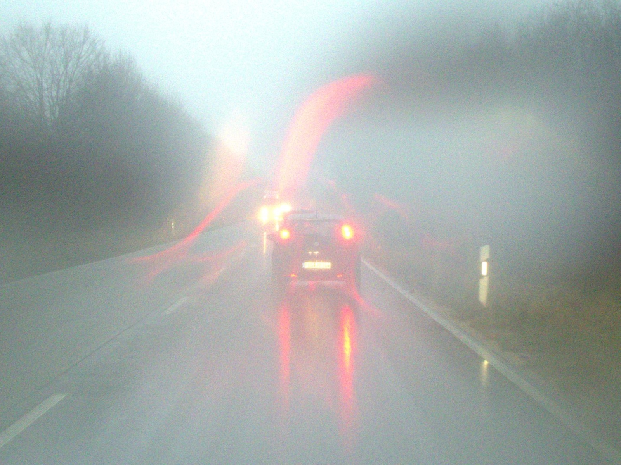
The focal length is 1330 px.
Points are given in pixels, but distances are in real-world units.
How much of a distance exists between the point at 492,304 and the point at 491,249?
777mm

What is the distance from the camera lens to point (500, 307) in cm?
1888

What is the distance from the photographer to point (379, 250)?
2387 centimetres

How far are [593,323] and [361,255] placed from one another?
597 centimetres

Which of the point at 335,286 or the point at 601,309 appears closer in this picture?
the point at 601,309

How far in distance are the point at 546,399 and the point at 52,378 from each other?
4.50 m

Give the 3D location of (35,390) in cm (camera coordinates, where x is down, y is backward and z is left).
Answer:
(135, -1139, 235)

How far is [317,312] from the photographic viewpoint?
23.8 metres

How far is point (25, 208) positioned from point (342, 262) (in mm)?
27455

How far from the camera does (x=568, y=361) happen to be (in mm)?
12999

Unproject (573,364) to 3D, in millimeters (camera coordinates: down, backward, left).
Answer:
(1264, -12786, -2532)

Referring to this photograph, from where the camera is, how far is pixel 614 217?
28842 millimetres

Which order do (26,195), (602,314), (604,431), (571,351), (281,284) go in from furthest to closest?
(26,195), (281,284), (602,314), (571,351), (604,431)

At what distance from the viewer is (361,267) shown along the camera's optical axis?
23819 mm

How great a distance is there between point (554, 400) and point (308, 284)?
43.4 ft

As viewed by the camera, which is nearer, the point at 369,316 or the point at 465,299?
the point at 465,299

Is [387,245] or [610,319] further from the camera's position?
[387,245]

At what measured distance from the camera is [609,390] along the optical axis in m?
11.5

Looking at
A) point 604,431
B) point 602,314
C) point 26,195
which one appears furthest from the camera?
point 26,195

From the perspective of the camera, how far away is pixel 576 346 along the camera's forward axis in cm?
1446

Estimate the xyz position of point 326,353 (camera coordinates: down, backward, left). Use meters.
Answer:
(2.14, -23.72, -0.29)

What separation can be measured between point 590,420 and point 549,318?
8051 mm

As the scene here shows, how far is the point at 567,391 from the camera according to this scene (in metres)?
11.3
